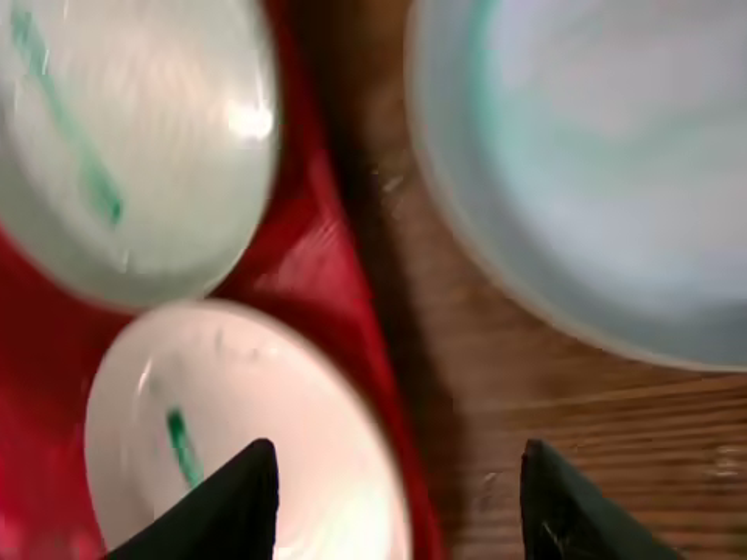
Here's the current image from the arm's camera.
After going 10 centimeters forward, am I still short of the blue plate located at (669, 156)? no
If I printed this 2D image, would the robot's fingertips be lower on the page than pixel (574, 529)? no
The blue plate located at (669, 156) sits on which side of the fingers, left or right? right
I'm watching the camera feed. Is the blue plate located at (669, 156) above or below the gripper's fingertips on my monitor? above
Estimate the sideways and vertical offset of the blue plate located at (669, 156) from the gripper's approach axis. right: 8.3 centimeters, up: 4.1 centimeters
